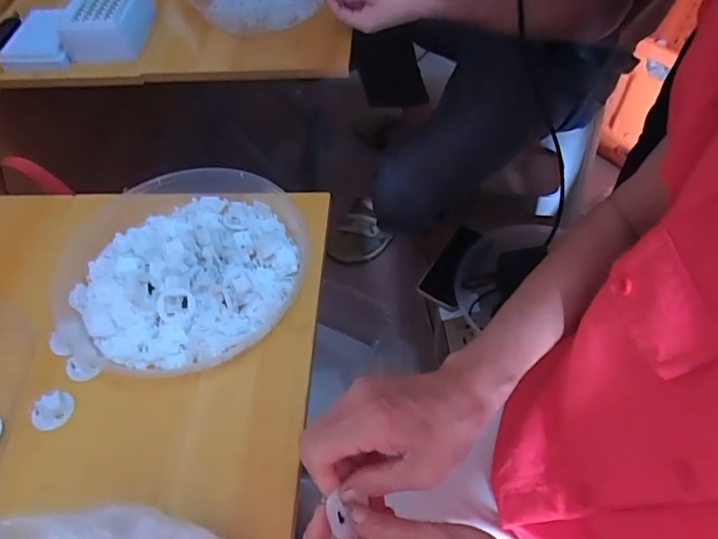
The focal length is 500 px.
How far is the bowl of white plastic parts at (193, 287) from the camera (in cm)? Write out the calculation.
Edges: (56, 274), (303, 274)
Actual span: about 24.4 cm
Apparent span = 303 - 56 = 247 px
Distance = focal length * actual span / apparent span = 500 * 24.4 / 247 = 49.4 cm
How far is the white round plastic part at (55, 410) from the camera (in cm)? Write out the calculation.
Edges: (31, 410), (74, 410)
Actual span: about 3.5 cm
Apparent span = 74 - 31 = 43 px
Distance = focal length * actual span / apparent span = 500 * 3.5 / 43 = 40.7 cm
